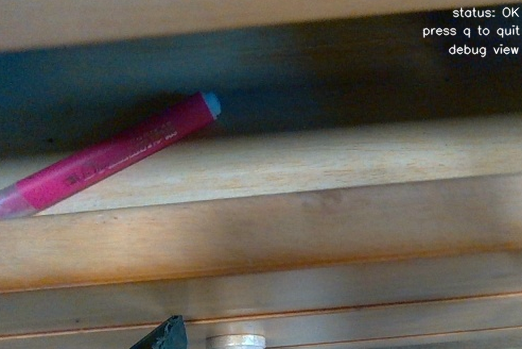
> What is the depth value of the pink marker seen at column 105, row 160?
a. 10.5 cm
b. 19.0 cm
b
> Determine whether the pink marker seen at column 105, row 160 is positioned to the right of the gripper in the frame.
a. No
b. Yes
a
